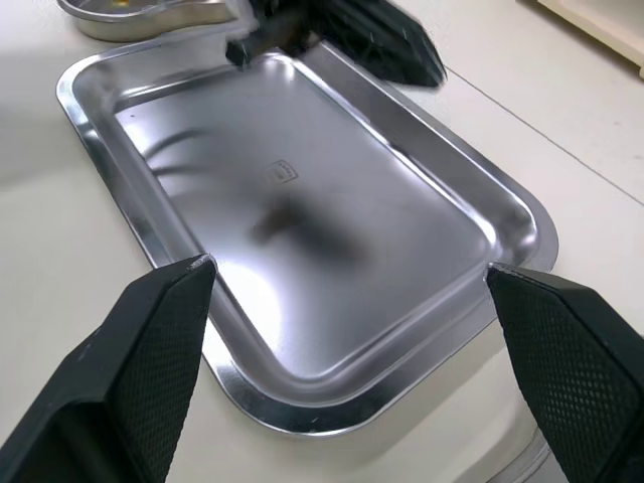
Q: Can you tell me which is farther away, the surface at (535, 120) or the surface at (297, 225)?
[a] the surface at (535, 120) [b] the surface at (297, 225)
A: a
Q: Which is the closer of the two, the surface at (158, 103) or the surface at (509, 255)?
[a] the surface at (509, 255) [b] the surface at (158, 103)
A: a
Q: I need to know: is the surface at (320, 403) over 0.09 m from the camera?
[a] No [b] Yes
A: b
